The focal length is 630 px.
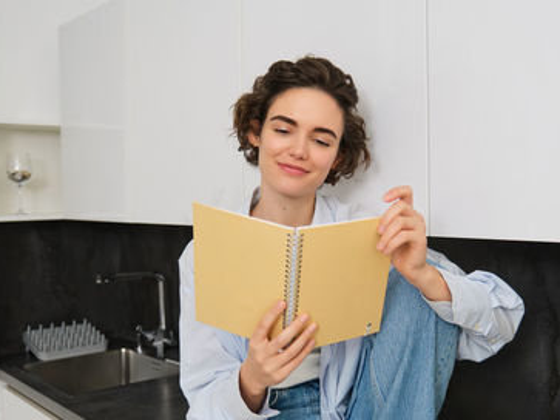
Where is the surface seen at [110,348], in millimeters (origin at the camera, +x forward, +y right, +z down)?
(2565, -662, 545)

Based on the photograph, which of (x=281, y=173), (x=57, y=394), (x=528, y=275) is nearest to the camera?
(x=281, y=173)

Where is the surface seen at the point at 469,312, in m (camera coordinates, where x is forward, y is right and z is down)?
(1.03, 0.32, 0.17)

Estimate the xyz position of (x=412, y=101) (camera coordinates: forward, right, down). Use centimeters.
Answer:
(113, 24, -20)

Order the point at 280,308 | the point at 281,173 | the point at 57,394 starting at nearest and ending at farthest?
1. the point at 280,308
2. the point at 281,173
3. the point at 57,394

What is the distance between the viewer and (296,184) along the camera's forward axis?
1.15 meters

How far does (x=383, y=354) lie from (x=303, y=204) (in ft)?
1.11

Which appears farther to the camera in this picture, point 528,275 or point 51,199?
point 51,199

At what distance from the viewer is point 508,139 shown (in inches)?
38.3

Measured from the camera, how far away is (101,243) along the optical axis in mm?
2729

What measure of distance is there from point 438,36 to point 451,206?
30 centimetres

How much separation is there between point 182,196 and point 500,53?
100cm

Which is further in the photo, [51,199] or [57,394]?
[51,199]

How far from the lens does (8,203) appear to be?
2.59 metres

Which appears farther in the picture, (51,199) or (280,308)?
(51,199)

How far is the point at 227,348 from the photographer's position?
124 centimetres

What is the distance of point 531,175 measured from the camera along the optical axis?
94 cm

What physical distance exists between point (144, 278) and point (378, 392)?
161 centimetres

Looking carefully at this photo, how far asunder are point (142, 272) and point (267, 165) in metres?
1.33

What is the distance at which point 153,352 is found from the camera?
2.38 m

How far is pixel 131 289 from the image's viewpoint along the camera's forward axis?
2620 millimetres

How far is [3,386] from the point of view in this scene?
7.48 ft

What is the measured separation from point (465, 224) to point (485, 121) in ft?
0.58
